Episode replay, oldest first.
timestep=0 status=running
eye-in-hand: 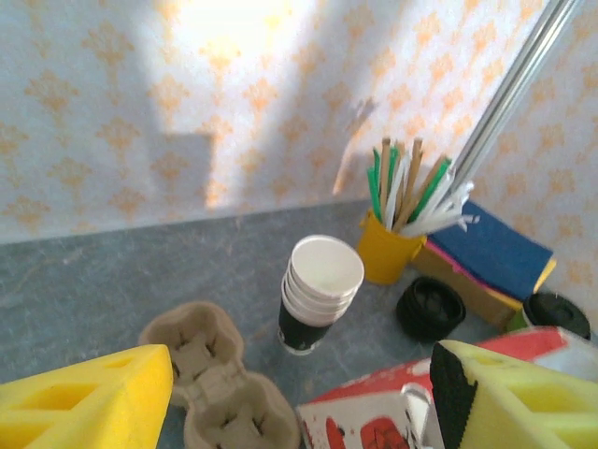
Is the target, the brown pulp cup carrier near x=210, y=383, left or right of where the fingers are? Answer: Measured against the claw, the brown pulp cup carrier near x=210, y=383 lies left.
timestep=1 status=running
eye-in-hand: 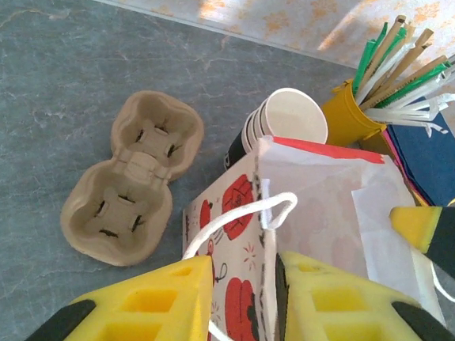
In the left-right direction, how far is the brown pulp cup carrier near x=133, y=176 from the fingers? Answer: The side offset from the fingertips to the brown pulp cup carrier near x=133, y=176 works out to 5.0 inches to the left.
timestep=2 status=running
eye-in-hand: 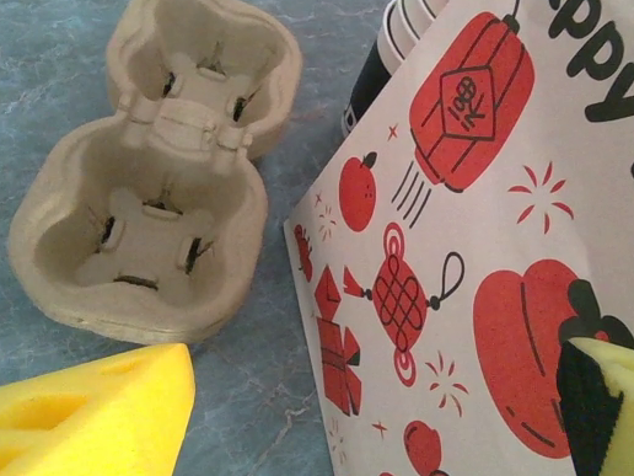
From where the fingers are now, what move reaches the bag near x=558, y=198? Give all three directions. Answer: Reaching the bag near x=558, y=198 means the fingers travel 2.0 inches to the right, 0.4 inches up and 2.1 inches forward.
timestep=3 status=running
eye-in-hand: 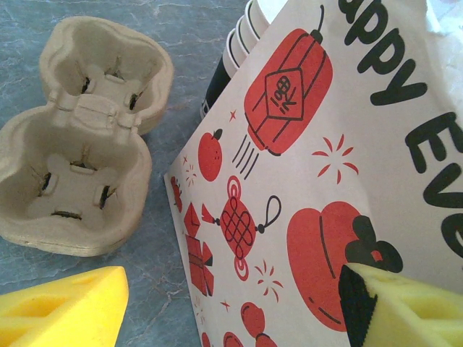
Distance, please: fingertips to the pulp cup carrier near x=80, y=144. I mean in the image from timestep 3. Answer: The pulp cup carrier near x=80, y=144 is located 7.6 inches from the end effector's fingertips.
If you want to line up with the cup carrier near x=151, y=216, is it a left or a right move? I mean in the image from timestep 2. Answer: In the photo, the cup carrier near x=151, y=216 is found to the left of the gripper.
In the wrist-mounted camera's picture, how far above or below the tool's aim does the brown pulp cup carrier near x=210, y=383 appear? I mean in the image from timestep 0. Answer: In the end effector frame, the vertical misalignment between the approach axis and the brown pulp cup carrier near x=210, y=383 is 10.0 inches down.
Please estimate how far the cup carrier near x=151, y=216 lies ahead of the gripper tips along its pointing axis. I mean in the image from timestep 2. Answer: Only counting the approach direction, the cup carrier near x=151, y=216 is forward of the fingertip plane by 6.5 inches.
